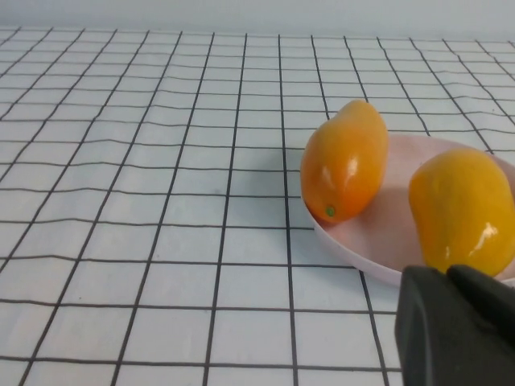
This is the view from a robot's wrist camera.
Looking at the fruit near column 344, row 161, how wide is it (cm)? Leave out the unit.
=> 5.9
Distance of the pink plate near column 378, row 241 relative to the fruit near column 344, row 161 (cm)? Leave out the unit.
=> 6.7
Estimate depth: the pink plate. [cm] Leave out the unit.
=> 35.0
